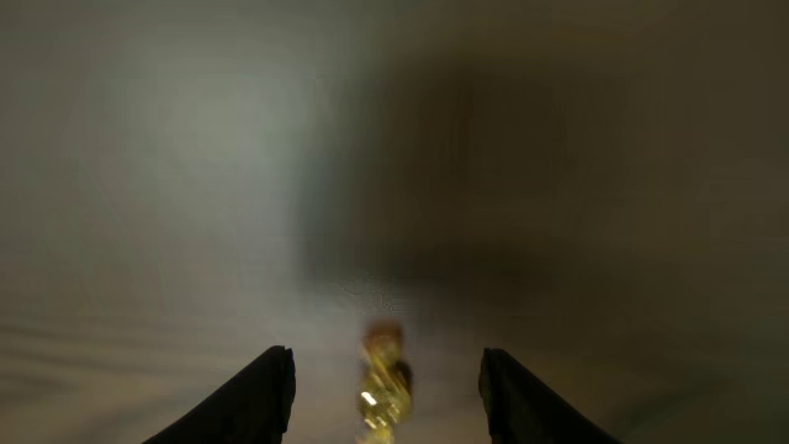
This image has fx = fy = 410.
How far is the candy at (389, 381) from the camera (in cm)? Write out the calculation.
Actual size ≈ 2.2 cm
Opposite edges: (361, 381), (412, 382)
Apparent size = sqrt((412 - 361)^2 + (382 - 381)^2) = 51 px
Distance = focal length * actual size / apparent size = 410 * 2.2 / 51 = 17.7 cm
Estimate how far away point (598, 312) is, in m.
0.166
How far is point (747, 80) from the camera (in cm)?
14.8
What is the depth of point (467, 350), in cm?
16.8
